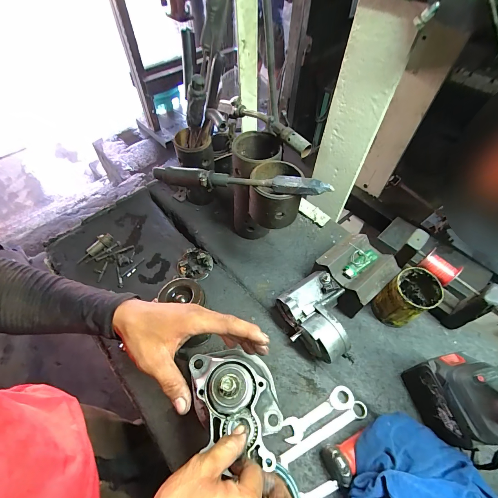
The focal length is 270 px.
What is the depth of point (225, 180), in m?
0.408
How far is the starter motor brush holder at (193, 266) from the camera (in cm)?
59.7
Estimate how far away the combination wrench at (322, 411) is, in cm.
44.2
